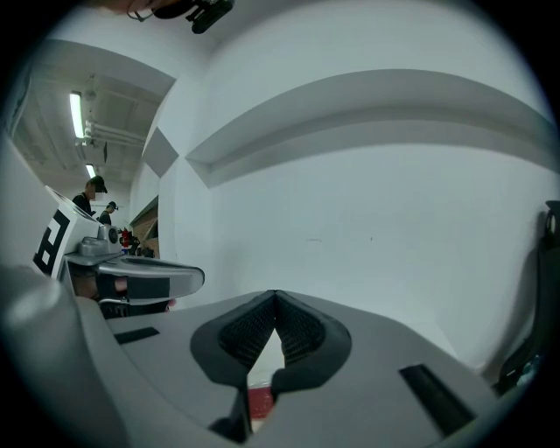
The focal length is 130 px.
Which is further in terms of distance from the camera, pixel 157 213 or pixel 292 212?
pixel 157 213

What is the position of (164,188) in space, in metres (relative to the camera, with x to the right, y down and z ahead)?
(-0.699, -0.214, 0.639)

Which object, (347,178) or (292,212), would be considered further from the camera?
(292,212)

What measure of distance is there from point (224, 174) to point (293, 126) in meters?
0.406

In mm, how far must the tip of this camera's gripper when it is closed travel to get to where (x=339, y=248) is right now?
334

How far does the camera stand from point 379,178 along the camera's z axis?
0.323 metres

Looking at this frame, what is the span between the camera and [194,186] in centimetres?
62.7

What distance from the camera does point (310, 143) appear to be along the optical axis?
42.1 centimetres

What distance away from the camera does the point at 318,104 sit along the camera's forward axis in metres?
0.336

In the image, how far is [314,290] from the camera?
415mm

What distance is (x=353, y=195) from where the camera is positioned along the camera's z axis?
36.1 cm

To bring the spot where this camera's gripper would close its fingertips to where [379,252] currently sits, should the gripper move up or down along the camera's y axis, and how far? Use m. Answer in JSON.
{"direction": "down", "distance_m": 0.030}

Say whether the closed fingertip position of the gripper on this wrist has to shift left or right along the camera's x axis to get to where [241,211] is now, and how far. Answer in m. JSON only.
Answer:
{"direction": "left", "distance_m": 0.166}

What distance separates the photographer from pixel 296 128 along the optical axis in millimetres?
444

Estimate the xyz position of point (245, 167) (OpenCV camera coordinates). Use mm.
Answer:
(-157, -254, 560)

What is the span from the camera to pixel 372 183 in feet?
1.096

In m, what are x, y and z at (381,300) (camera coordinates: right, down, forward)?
(0.312, 0.235, 0.312)

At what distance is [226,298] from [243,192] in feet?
1.846

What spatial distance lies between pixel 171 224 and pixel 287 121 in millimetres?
702

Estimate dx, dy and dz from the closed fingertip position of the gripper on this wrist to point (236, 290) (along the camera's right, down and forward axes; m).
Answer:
(-0.206, 0.272, 0.485)

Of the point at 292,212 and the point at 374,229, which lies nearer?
the point at 374,229

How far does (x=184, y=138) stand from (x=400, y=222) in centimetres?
100.7

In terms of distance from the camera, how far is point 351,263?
36.3 cm

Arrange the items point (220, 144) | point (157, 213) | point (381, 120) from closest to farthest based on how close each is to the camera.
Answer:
point (381, 120) < point (220, 144) < point (157, 213)

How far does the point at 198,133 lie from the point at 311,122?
1.726ft

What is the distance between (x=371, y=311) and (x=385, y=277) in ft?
0.392

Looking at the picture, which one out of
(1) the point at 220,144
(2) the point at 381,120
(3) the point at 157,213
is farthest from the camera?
(3) the point at 157,213
